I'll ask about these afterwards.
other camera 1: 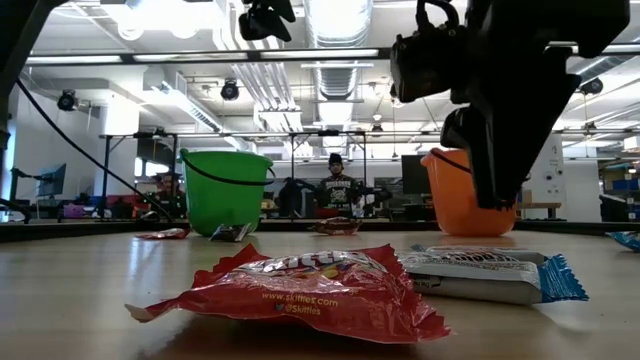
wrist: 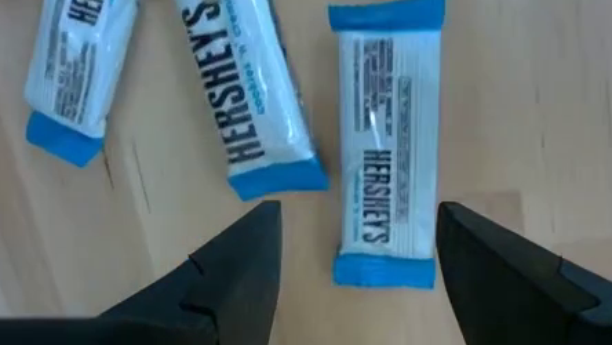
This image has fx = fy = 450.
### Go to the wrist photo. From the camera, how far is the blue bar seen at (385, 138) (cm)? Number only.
13

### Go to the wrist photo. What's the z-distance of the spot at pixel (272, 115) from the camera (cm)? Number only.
14

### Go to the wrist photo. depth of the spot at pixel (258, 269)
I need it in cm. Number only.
8

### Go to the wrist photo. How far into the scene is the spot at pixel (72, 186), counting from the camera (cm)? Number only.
17

